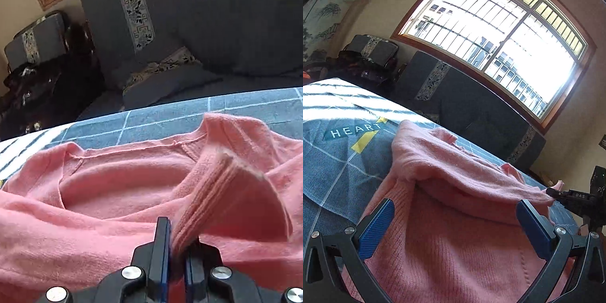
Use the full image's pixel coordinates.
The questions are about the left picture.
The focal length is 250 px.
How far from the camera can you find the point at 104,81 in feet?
4.101

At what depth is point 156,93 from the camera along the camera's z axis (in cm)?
94.1

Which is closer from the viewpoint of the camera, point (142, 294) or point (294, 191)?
point (142, 294)

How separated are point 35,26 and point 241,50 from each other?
1177mm

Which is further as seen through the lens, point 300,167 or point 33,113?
point 33,113

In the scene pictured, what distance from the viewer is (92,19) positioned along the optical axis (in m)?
1.094

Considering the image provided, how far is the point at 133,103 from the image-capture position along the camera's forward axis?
0.953 meters

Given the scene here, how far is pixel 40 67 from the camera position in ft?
3.144

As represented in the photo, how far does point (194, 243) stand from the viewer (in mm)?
101

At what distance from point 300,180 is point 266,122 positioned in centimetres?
12.1

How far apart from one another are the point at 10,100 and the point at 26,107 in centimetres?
60.8

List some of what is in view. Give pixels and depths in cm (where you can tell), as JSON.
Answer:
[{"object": "ribbed cuff", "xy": [202, 198], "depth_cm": 10.5}, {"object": "sweater", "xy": [40, 222]}]

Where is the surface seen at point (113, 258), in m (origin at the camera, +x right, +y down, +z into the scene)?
(-0.027, 0.072, 0.153)

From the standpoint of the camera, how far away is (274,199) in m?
0.121

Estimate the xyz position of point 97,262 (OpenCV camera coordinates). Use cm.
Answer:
(-3.9, 7.6, 15.5)

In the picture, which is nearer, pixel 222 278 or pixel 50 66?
pixel 222 278

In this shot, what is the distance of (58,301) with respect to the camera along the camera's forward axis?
0.064 m

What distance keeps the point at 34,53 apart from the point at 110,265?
150.9 centimetres
